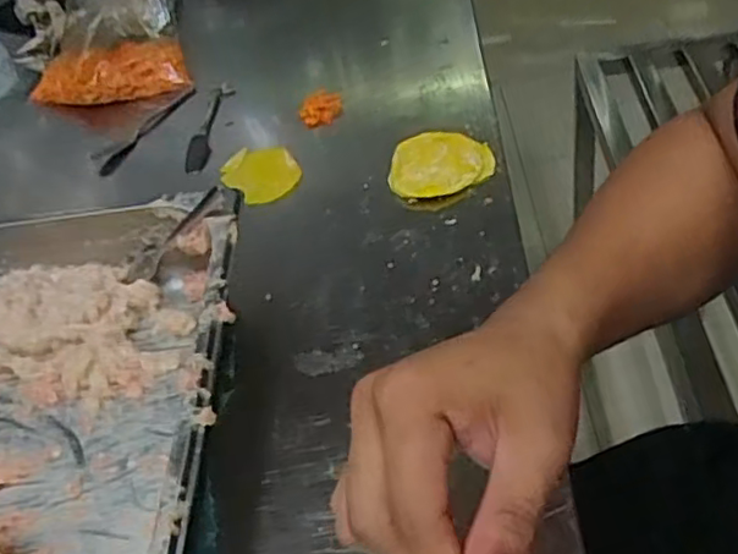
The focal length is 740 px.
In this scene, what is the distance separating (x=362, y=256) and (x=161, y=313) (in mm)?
149

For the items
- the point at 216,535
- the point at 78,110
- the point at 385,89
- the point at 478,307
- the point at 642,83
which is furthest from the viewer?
the point at 385,89

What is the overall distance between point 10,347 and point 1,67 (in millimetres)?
424

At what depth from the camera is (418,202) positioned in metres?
0.591

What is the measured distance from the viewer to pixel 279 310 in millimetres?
528

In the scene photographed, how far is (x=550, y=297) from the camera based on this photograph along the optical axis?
324mm

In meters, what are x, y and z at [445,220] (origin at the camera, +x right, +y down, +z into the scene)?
(0.059, -0.043, 0.569)

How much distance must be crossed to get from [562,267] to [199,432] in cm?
20.1

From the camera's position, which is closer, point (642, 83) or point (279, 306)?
point (279, 306)

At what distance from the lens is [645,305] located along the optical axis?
38.0 centimetres

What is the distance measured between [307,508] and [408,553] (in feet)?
0.559

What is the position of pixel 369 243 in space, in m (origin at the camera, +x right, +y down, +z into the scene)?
(0.001, -0.025, 0.565)

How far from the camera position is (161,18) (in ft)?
2.720

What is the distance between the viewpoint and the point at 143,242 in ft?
1.772

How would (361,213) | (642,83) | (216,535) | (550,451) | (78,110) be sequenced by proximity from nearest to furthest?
(550,451) < (216,535) < (361,213) < (78,110) < (642,83)

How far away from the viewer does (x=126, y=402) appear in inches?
19.06

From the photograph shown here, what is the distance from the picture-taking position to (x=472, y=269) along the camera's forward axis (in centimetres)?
52.9

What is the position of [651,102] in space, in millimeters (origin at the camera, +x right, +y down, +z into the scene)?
(436, -269, 1130)

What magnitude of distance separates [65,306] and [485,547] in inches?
14.84

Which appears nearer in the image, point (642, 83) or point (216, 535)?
point (216, 535)

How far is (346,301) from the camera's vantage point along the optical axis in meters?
0.527

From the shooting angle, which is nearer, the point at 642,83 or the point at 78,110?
the point at 78,110

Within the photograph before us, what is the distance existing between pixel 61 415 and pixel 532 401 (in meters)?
0.341
